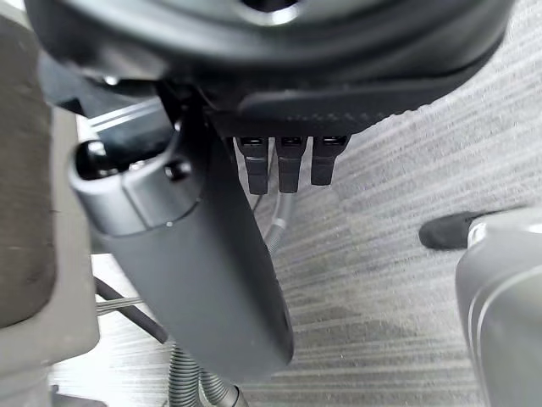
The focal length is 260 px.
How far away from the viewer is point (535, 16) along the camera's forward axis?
0.468 m

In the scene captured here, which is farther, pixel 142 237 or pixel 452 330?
pixel 452 330

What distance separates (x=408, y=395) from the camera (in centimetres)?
57.1

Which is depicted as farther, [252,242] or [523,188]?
[523,188]

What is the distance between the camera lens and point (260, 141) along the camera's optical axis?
0.117 m

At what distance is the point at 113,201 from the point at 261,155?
0.097m

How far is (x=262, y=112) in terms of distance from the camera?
0.062 meters

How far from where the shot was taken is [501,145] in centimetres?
49.5

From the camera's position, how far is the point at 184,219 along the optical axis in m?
0.051

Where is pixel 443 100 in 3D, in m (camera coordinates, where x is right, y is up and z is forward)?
(0.363, 0.230, 0.552)

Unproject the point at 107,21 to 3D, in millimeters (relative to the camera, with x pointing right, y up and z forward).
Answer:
(-26, 28, 39)

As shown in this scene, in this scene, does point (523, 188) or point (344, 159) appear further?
point (344, 159)

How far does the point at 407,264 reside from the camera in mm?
579

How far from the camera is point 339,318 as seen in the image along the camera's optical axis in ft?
2.173

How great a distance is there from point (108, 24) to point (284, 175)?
5.14 inches

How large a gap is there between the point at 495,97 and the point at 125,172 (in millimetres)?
685

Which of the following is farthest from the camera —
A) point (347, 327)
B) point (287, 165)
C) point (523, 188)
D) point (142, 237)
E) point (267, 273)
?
point (347, 327)

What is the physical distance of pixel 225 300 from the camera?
62 mm

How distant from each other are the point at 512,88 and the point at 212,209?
683mm

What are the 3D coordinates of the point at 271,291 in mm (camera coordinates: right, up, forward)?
(-1, -24, 73)

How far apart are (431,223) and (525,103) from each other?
0.281 meters

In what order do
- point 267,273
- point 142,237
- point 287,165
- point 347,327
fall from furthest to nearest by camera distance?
point 347,327 → point 287,165 → point 267,273 → point 142,237

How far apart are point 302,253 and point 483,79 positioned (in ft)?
1.854
